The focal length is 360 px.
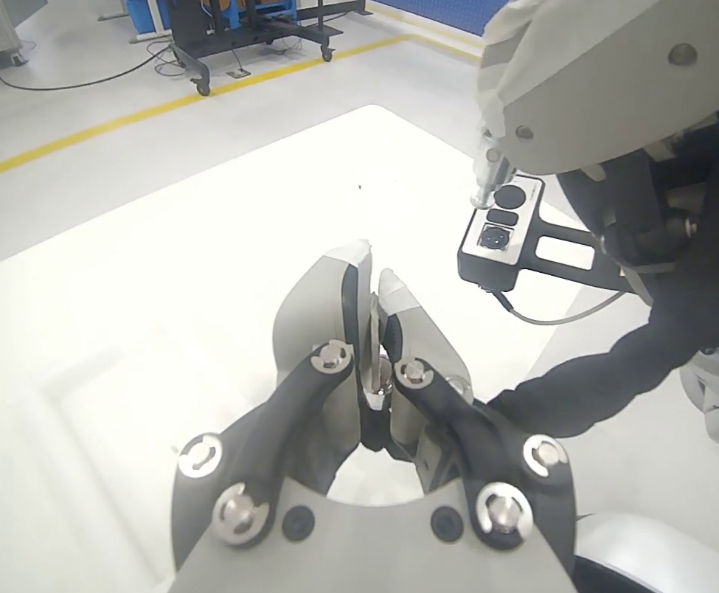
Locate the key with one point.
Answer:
(379, 383)

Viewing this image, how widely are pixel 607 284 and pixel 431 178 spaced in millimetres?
521

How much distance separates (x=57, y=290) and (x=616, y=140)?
58.3cm

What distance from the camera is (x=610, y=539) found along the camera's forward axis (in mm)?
569

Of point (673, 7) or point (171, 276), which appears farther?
point (171, 276)

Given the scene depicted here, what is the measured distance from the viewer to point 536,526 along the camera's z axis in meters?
0.062

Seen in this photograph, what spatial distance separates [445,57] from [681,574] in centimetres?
314.8

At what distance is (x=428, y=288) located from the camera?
508 mm

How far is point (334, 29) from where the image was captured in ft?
8.940

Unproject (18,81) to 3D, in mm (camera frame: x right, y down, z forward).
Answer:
(-2259, -1409, 2174)

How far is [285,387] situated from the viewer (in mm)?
86

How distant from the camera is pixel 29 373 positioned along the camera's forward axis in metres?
0.388

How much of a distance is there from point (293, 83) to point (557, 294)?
2301mm

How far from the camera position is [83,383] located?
387 mm

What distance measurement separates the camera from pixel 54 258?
1.566ft

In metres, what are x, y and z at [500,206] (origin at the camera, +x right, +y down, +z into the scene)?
(0.081, -0.052, 0.197)

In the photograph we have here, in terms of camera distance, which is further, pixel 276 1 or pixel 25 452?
pixel 276 1

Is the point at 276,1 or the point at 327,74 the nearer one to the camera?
the point at 327,74
